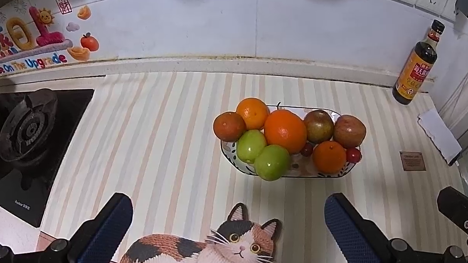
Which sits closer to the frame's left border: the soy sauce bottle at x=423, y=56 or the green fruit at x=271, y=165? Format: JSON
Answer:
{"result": "the green fruit"}
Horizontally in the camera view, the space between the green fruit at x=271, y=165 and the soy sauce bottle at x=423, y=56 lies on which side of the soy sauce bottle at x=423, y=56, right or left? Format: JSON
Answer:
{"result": "left"}
